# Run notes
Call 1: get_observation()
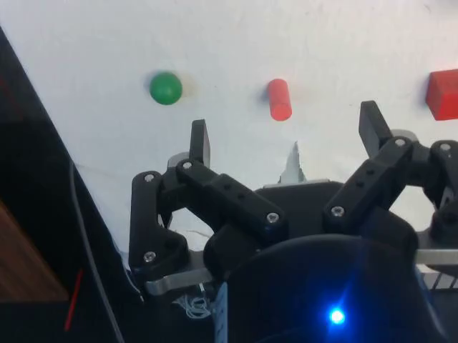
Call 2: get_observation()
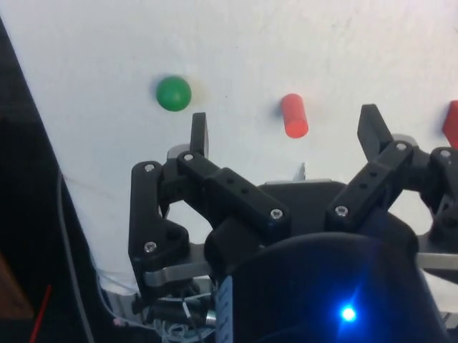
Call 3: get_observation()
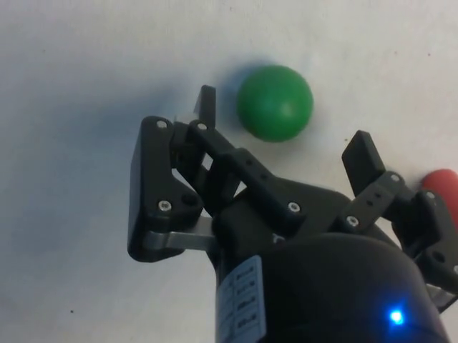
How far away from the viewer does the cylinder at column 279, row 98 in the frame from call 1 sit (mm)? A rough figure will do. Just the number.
578
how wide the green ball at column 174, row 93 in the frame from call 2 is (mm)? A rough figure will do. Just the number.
44
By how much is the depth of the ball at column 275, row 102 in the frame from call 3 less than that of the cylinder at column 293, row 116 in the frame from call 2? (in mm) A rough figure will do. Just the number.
301
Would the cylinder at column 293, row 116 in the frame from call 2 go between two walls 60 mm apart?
yep
